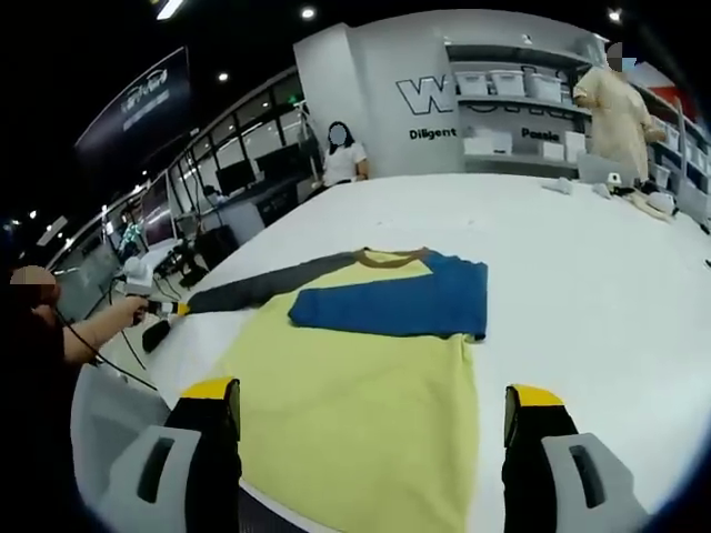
Q1. Tell me the distance from the viewpoint to the blue sleeve at x=404, y=305. [feet]
A1. ~1.0 ft.

Q2. Camera distance of the surface at x=370, y=130 (feet)?
A2. ~7.3 ft.

Q3. the camera and the surface at x=404, y=116 less than 4 ft apart?
A3. Nope.

Q4. Give me the direct distance from the surface at x=276, y=207 to the blue sleeve at x=404, y=305. [feet]
A4. ~7.4 ft.

Q5. quick q: the surface at x=252, y=171 under 4 ft from the cam?
A5. Nope.

